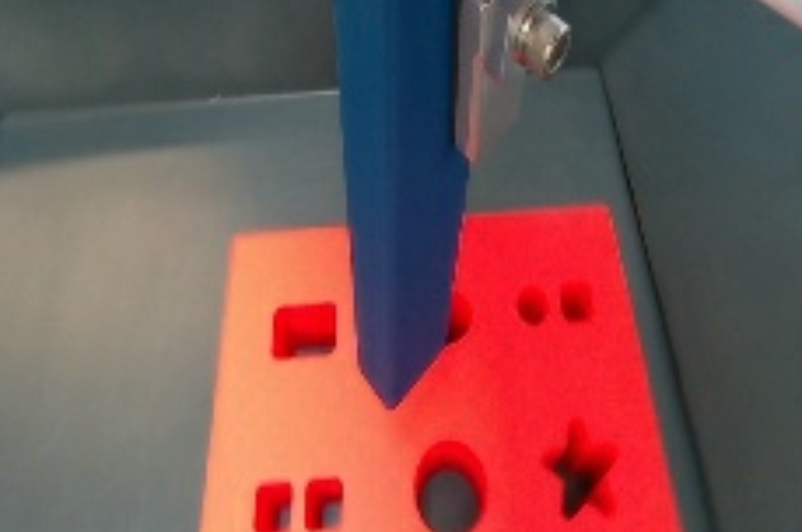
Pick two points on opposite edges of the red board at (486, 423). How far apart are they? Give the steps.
True size ≈ 22.8 cm
Opposite edges: (215, 423), (656, 423)
Size in pixels = 656 − 215 = 441 px
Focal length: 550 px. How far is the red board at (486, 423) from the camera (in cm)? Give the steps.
Distance from the camera = focal length × true size ÷ size in pixels = 550 × 22.8 ÷ 441 = 28.4 cm
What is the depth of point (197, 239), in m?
0.386
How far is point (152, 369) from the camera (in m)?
0.347
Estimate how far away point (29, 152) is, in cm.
42.0
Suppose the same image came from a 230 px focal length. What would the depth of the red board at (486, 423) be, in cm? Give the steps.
Distance from the camera = focal length × true size ÷ size in pixels = 230 × 22.8 ÷ 441 = 11.9 cm
